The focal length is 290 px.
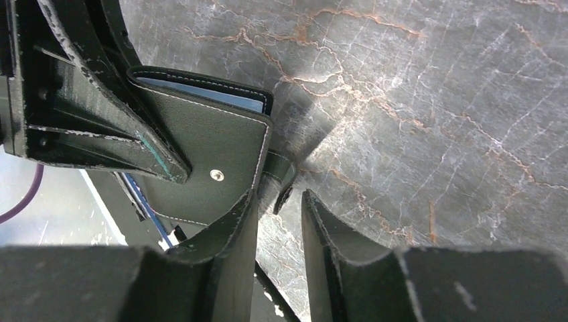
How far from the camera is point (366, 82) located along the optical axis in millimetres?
158

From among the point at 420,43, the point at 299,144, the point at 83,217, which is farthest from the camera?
the point at 83,217

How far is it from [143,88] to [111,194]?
199 millimetres

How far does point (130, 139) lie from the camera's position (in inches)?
6.07

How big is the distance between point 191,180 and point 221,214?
3.1cm

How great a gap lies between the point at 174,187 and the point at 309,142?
9.1 centimetres

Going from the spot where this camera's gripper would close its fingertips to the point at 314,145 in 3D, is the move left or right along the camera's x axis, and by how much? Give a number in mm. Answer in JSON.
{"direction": "right", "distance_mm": 21}

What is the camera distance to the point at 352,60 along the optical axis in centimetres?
16.1

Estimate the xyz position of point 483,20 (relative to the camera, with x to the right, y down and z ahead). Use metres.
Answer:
(0.091, -0.064, 0.129)

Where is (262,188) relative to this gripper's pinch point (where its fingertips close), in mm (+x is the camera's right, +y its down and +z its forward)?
(-11, 1, 42)

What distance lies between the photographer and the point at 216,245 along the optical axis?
0.078 meters

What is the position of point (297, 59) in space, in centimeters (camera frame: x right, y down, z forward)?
(0.9, -6.3, 17.9)

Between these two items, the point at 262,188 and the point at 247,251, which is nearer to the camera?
the point at 247,251

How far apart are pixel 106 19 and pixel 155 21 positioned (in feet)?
0.410

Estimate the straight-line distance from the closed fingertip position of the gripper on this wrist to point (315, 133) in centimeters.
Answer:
4.9

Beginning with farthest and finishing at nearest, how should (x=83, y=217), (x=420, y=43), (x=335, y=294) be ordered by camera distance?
(x=83, y=217) > (x=420, y=43) > (x=335, y=294)

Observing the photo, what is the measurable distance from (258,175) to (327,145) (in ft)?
0.148

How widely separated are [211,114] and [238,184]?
0.048 meters

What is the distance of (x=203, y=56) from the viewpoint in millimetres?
219

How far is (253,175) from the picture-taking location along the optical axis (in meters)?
0.168

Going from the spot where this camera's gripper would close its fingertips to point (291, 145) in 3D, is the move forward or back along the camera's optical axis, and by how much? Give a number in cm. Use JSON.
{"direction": "forward", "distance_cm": 3.7}

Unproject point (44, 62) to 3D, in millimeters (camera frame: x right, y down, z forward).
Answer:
(-102, -43, 124)

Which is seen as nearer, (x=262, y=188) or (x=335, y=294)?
(x=335, y=294)

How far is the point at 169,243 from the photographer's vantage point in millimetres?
257

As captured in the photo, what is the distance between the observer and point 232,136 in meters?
0.152

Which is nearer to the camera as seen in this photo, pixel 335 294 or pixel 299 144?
pixel 335 294

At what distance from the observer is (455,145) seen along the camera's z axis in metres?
0.139
